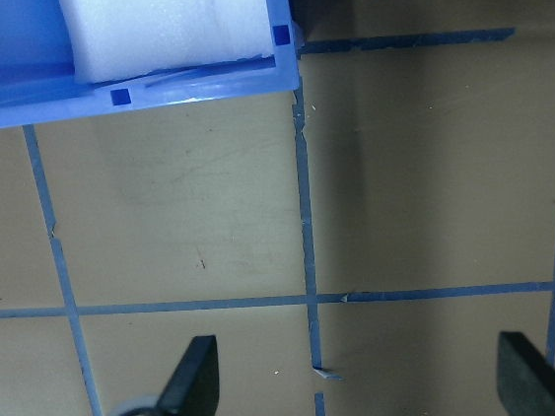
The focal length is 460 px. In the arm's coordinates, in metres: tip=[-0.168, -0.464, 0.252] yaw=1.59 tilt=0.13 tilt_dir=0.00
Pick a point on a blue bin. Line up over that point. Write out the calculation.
Blue bin: at (35, 56)
Spot straight below the gripper: (333, 174)
Gap right in the picture ≈ -0.212 m
Gap up in the picture ≈ 0.107 m
Picture right, in the arm's axes = (cos(yaw), sin(yaw)) = (cos(1.59), sin(1.59)) = (-0.019, 1.000)
Picture up, in the arm's axes = (-sin(yaw), cos(yaw)) = (-1.000, -0.019)
Move = gap right * picture right + gap up * picture up = -0.212 * (-0.019, 1.000) + 0.107 * (-1.000, -0.019) = (-0.103, -0.214) m
Target = tip + move = (-0.168, -0.464) + (-0.103, -0.214) = (-0.271, -0.678) m
Distance to move = sqrt((-0.103)^2 + (-0.214)^2) = 0.237 m
Lined up to begin with (within 0.02 m)? 0.237 >= 0.02, so no
